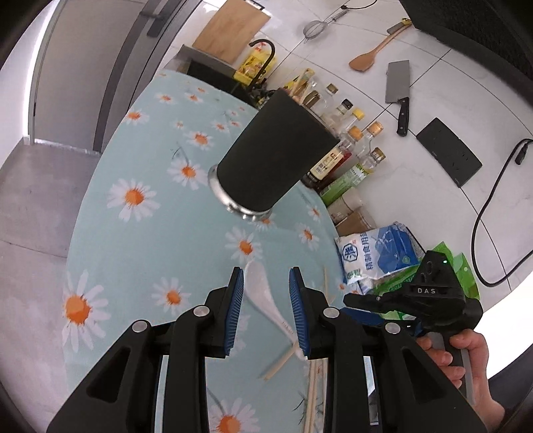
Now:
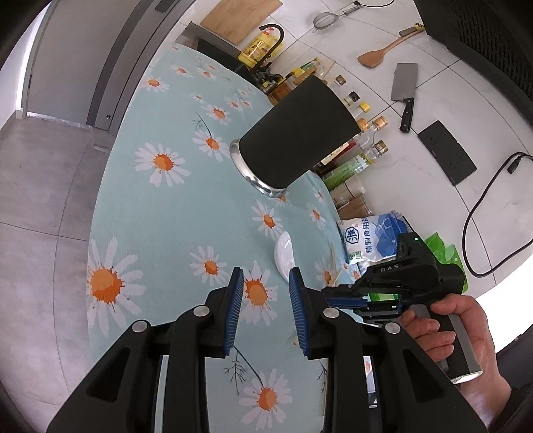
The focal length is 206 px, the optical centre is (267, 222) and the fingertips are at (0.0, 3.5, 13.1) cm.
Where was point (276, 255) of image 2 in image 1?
[248, 283]
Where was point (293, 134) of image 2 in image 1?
[264, 155]
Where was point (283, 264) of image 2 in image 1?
[254, 293]
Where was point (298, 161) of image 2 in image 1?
[275, 182]
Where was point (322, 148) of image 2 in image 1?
[298, 165]
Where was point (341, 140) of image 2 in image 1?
[316, 153]
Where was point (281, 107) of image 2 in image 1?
[251, 127]
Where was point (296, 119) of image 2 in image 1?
[266, 138]
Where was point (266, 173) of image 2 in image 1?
[245, 197]
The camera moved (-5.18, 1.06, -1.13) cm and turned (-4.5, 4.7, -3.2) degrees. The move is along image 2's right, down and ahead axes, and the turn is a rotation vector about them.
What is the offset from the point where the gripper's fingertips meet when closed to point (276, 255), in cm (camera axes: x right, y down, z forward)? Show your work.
In image 1: (248, 283)
Lens distortion: small
With the camera's turn undone = (248, 283) rotated by (4.5, -4.7, 3.2) degrees = (228, 265)
Disparity in x = 228 − 276 = -48 px
Pixels from centre = 228 − 267 = -39 px
Depth = (focal length × move right − pixels from centre × move ahead) / disparity = (206 × (-5.18) − (-39) × (-1.13)) / (-48) = (-1067.08 − 44.07) / (-48) = -1111.15 / (-48) = 23.1 cm
Right of the camera = (x − centre x) × depth / focal length = (276 − 267) × 23.1 / 206 = 1.0 cm
Down from the camera = (y − centre y) × depth / focal length = (255 − 222) × 23.1 / 206 = 3.7 cm
From the fingertips = (right, down, depth) − fingertips = (1.0, 3.7, 23.1) − (0.0, 3.5, 13.1) = (1.0, 0.2, 10.0) cm
Between the fingers? no
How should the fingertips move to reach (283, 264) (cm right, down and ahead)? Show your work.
In image 1: (254, 293)
Lens distortion: small
With the camera's turn undone = (254, 293) rotated by (4.5, -4.7, 3.2) degrees = (234, 275)
Disparity in x = 234 − 283 = -49 px
Pixels from centre = 234 − 267 = -33 px
Depth = (focal length × move right − pixels from centre × move ahead) / disparity = (206 × (-5.18) − (-33) × (-1.13)) / (-49) = (-1067.08 − 37.29) / (-49) = -1104.37 / (-49) = 22.5 cm
Right of the camera = (x − centre x) × depth / focal length = (283 − 267) × 22.5 / 206 = 1.7 cm
Down from the camera = (y − centre y) × depth / focal length = (264 − 222) × 22.5 / 206 = 4.6 cm
From the fingertips = (right, down, depth) − fingertips = (1.7, 4.6, 22.5) − (0.0, 3.5, 13.1) = (1.7, 1.1, 9.4) cm
Between the fingers? no
